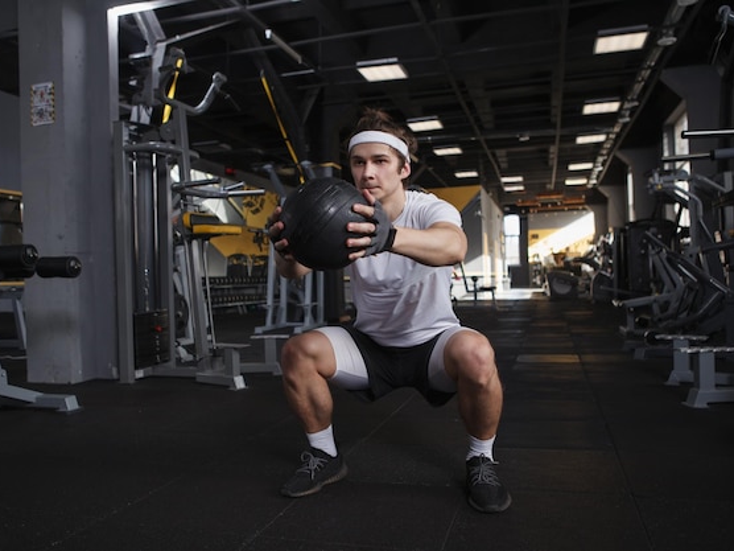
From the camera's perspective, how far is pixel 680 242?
270 inches

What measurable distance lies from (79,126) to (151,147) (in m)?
0.46

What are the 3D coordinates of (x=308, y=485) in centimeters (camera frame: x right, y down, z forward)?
(-14, 51, 148)

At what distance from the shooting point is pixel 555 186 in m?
18.5

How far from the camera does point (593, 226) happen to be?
23671 millimetres

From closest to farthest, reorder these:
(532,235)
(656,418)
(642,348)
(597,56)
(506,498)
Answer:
(506,498)
(656,418)
(642,348)
(597,56)
(532,235)

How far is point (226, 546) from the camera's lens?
3.90 feet

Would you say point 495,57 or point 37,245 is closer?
point 37,245

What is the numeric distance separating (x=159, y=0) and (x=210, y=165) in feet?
28.4

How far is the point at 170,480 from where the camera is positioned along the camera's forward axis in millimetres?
1612

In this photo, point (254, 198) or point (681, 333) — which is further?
point (254, 198)

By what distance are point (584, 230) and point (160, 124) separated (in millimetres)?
23457

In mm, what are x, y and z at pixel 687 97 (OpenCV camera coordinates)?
(3942, -2196, 7660)

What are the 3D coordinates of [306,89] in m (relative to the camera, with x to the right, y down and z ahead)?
(-0.77, -2.37, 7.79)

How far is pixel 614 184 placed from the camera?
16.8 metres

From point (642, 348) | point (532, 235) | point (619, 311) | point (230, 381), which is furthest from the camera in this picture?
point (532, 235)

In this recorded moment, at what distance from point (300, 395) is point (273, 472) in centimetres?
29

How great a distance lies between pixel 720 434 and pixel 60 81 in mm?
3416

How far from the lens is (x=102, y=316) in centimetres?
332

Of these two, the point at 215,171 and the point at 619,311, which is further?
the point at 215,171

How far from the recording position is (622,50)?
6.78m

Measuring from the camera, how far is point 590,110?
9594 millimetres

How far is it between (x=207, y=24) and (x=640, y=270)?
19.6 feet
